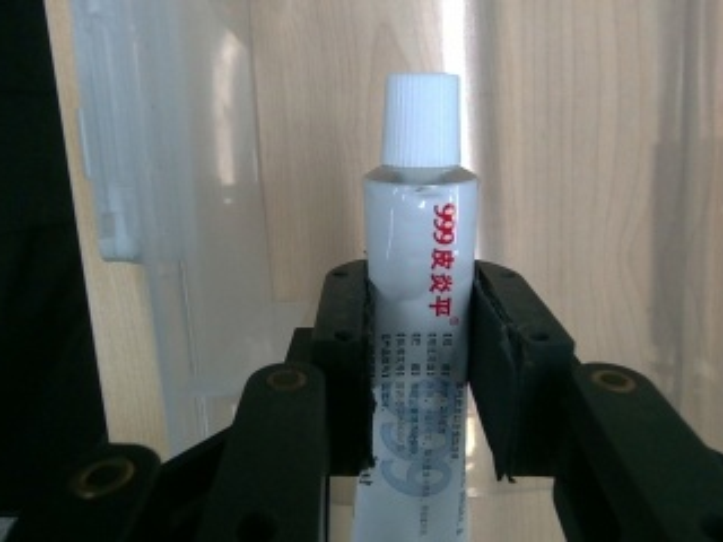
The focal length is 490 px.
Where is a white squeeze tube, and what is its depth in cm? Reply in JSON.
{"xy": [419, 188], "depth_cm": 8.9}
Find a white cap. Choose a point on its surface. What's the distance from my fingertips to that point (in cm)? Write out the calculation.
Where the fingertips would meet: at (415, 299), depth ≈ 11.2 cm
White cap: at (421, 98), depth ≈ 9.1 cm
Ahead = object depth - fingertip depth = 9.1 - 11.2 = -2.1 cm
Right of the fingertips ≈ -0.1 cm
Down from the fingertips ≈ -3.8 cm
Distance = √(ahead² + right² + down²) = √((-2.1)² + (-0.1)² + (-3.8)²) = 4.3 cm
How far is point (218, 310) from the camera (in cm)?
20.3
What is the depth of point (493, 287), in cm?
9.4
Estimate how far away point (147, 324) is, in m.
0.203
